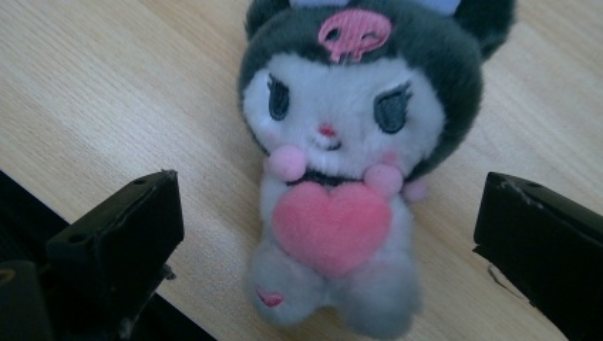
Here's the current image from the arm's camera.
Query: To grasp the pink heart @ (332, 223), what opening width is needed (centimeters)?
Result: 2.8 cm
